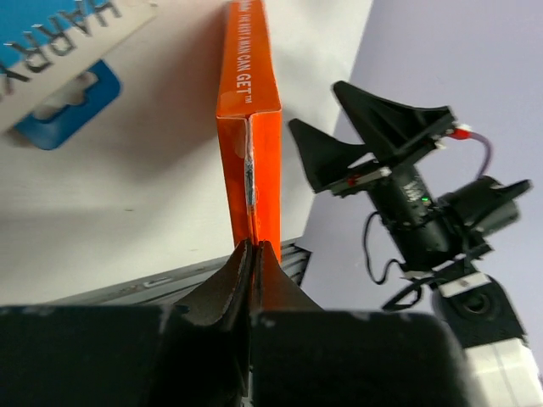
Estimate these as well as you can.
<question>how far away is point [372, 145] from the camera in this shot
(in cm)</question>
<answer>The camera is 29.5 centimeters from point [372, 145].</answer>
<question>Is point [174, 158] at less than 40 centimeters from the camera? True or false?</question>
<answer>True</answer>
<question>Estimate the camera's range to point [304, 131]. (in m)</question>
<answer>It's 0.360 meters away.</answer>
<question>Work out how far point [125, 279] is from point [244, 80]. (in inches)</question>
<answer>It's about 7.0 inches.</answer>
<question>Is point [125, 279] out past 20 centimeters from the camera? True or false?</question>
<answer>True</answer>
